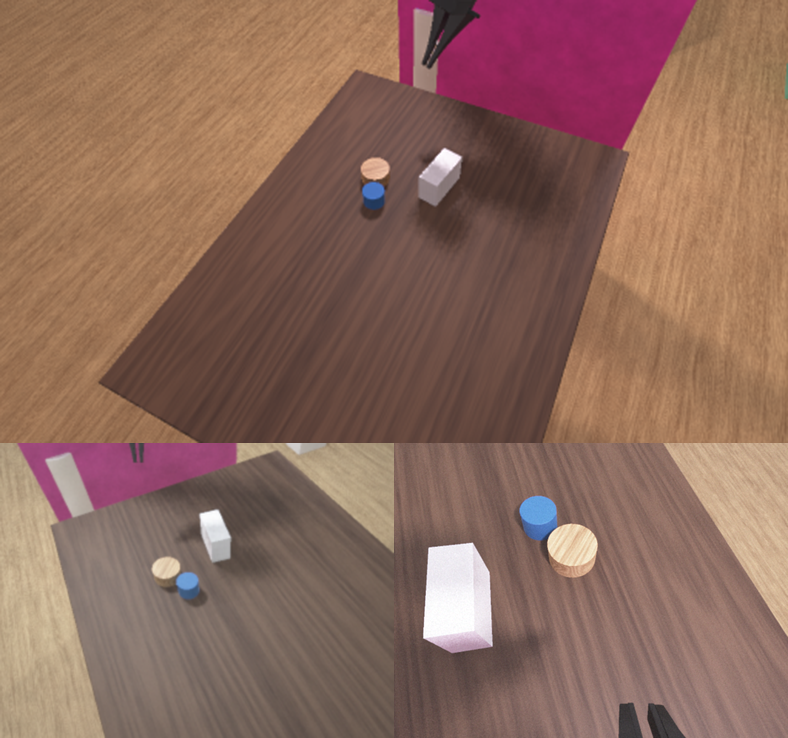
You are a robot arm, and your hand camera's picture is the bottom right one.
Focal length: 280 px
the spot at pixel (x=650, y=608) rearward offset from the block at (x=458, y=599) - 6.5 centimetres
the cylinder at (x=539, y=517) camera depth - 27.1 centimetres
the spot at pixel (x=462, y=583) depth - 21.2 centimetres
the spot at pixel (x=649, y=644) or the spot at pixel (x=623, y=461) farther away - the spot at pixel (x=623, y=461)
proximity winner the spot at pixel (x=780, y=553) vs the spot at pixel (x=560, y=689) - the spot at pixel (x=560, y=689)
